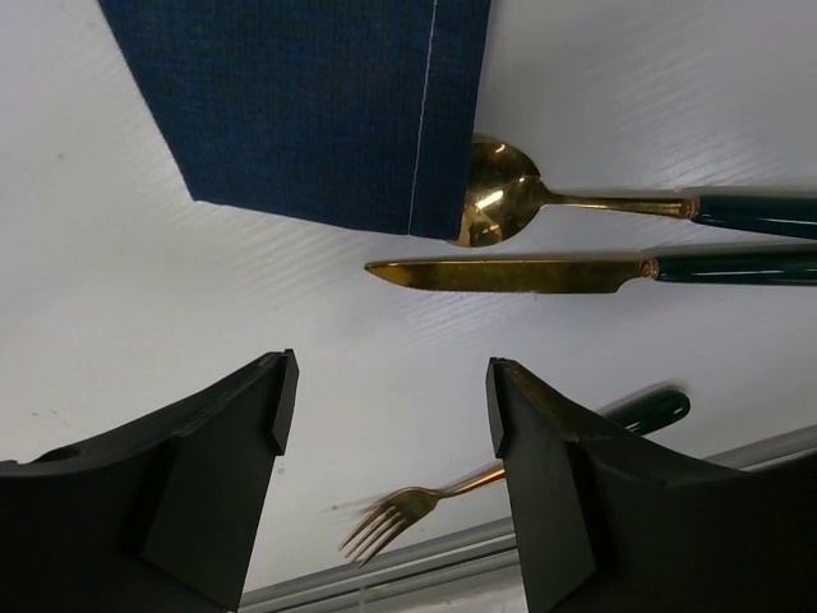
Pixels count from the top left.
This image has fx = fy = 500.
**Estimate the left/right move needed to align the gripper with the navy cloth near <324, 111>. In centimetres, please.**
Approximately 2.2 cm left.

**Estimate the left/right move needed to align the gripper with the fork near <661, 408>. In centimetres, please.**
Approximately 12.1 cm right.

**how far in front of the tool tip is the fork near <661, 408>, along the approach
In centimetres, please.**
2.9 cm ahead.

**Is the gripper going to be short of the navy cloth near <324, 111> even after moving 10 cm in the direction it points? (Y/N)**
N

